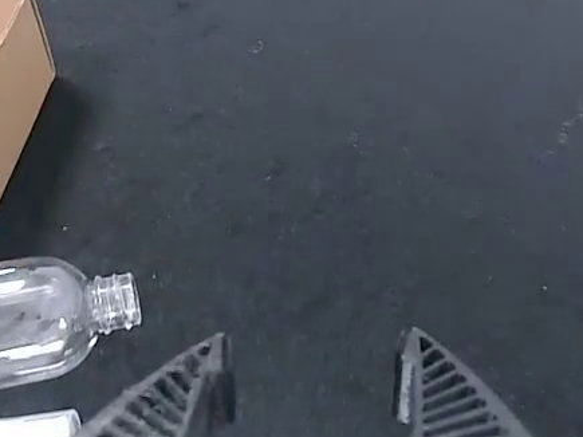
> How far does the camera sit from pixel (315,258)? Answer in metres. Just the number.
0.241
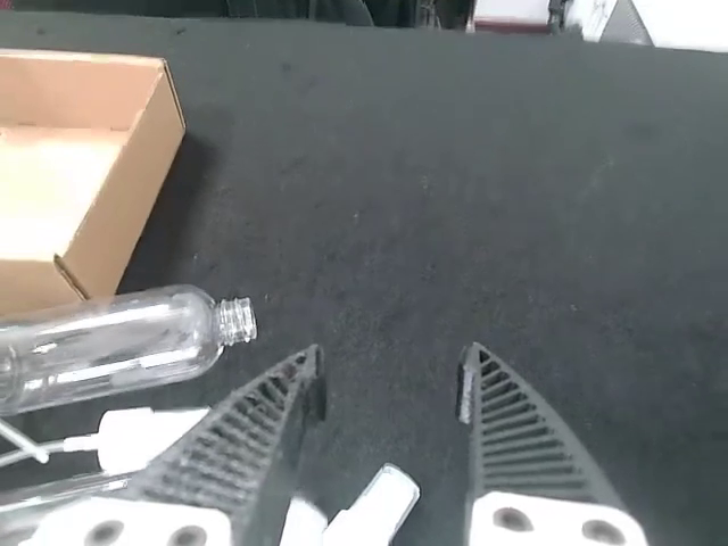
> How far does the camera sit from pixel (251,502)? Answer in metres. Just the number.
0.085
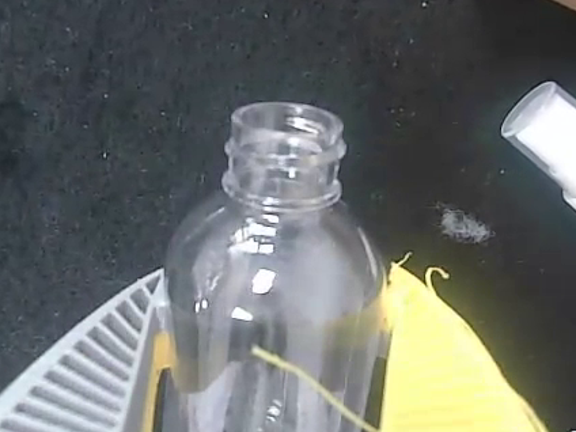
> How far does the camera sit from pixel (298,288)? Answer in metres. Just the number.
0.111
